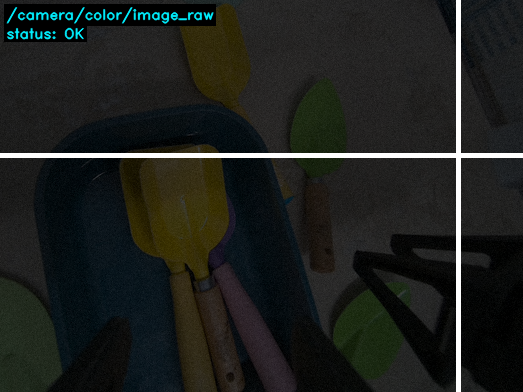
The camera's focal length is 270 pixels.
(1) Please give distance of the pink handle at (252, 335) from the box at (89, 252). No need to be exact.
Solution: 14 centimetres
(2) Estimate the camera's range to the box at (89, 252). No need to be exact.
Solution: 20 centimetres
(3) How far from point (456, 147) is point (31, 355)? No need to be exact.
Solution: 53 centimetres
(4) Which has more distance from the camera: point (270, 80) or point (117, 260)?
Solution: point (270, 80)
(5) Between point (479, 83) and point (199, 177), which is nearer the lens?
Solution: point (199, 177)
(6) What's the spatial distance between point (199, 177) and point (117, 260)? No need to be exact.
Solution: 9 centimetres
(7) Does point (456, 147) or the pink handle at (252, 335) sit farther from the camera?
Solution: point (456, 147)
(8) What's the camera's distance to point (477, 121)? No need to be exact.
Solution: 46 centimetres
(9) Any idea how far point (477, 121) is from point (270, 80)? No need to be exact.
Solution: 34 centimetres
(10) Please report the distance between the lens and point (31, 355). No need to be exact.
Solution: 17 centimetres
